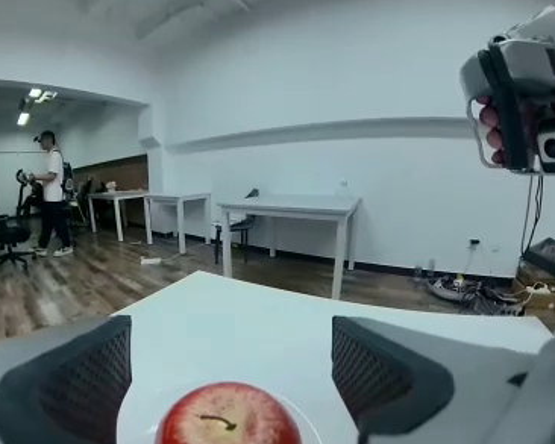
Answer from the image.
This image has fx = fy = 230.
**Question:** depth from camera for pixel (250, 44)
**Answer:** 2.29m

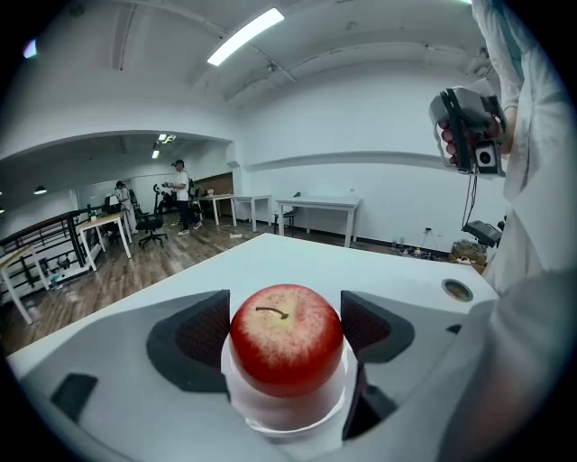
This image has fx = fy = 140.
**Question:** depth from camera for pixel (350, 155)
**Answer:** 1.99m

